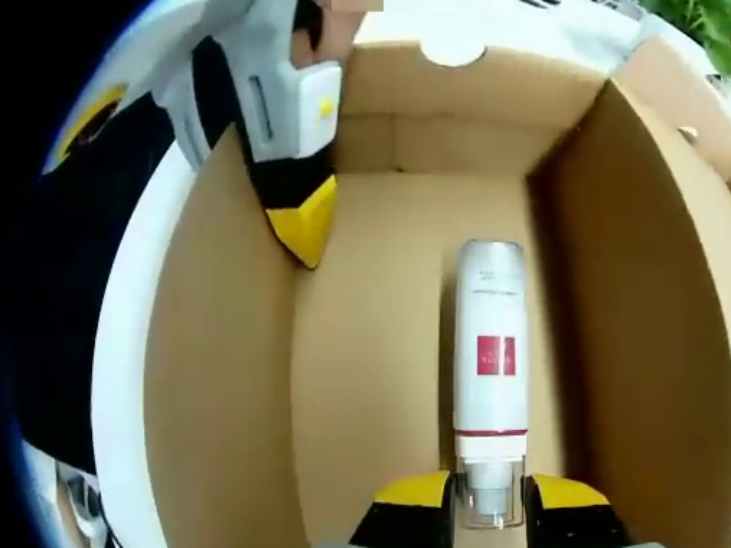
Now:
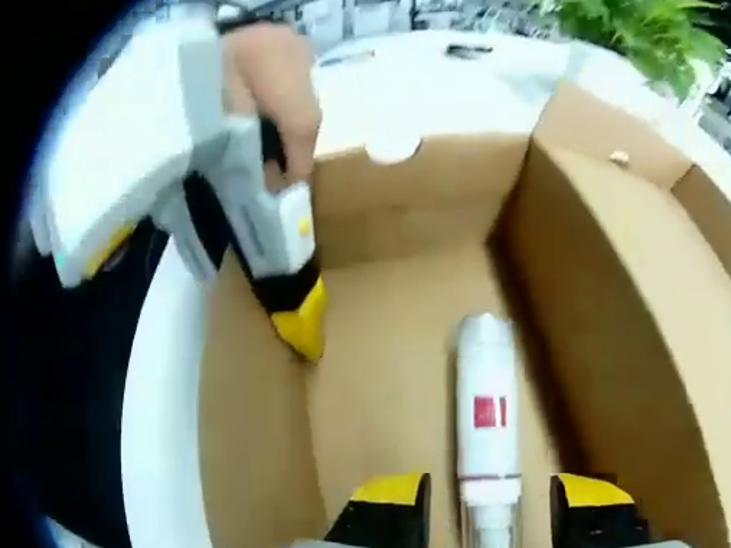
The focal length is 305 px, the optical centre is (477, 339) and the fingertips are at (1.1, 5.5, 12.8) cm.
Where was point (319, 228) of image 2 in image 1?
[343, 120]
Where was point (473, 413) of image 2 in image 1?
[476, 355]
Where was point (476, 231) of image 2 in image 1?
[520, 163]
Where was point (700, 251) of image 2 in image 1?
out of view
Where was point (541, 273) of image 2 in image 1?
[587, 221]
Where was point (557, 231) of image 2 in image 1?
[618, 179]
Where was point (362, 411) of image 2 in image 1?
[354, 334]
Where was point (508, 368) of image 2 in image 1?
[521, 306]
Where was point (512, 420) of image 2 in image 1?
[522, 367]
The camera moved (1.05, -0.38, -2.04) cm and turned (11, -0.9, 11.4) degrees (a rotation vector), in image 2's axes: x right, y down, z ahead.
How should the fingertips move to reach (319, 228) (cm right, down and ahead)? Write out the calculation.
In image 1: (343, 120)
Lens distortion: too large to triangulate
Depth ≈ 15.7 cm
Right of the camera ≈ -9.5 cm
Down from the camera ≈ -6.7 cm
From the fingertips = (right, down, depth) - fingertips = (-9.5, -6.7, 15.7) - (1.1, 5.5, 12.8) = (-10.6, -12.2, 2.9) cm
Between the fingers? no
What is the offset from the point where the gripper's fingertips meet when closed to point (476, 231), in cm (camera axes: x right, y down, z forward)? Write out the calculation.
In image 1: (520, 163)
Lens distortion: large, but it has little effect on this depth
With the camera's turn undone = (520, 163) rotated by (-11, 0.9, -11.4) degrees = (494, 229)
Shift in x = 494 - 476 = 18 px
Pixels from centre = 494 - 477 = 17 px
Depth = (focal length · move right - pixels from centre · move ahead) / shift = (305 · 1.05 - 17 · (-2.04)) / 18 = (320.25 - (-34.68)) / 18 = 354.93 / 18 = 19.7 cm
Right of the camera ≈ 0.0 cm
Down from the camera ≈ -7.3 cm
From the fingertips = (right, down, depth) - fingertips = (0.0, -7.3, 19.7) - (1.1, 5.5, 12.8) = (-1.1, -12.8, 6.9) cm
Between the fingers? no
